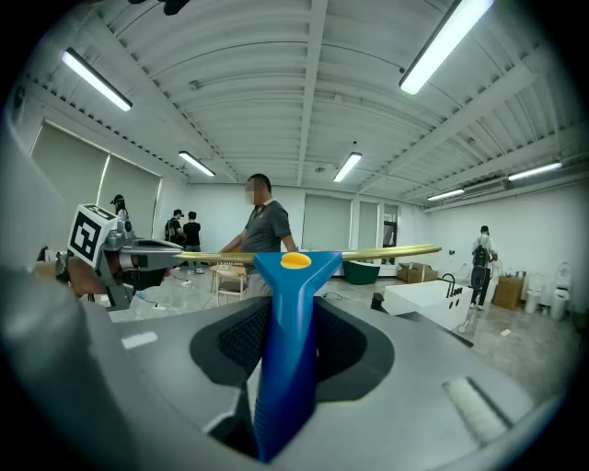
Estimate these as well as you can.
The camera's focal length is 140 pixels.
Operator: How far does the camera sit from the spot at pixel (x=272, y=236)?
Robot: 1.08 meters
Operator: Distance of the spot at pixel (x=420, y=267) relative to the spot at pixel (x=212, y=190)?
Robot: 6.77 meters
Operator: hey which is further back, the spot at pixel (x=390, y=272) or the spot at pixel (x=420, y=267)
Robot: the spot at pixel (x=390, y=272)
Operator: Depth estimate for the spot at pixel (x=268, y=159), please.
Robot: 2.82 meters
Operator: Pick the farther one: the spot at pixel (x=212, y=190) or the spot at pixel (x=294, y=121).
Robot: the spot at pixel (x=212, y=190)
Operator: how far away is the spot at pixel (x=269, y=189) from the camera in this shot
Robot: 1.17 meters
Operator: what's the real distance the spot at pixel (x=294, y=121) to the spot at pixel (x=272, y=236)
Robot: 1.79 meters
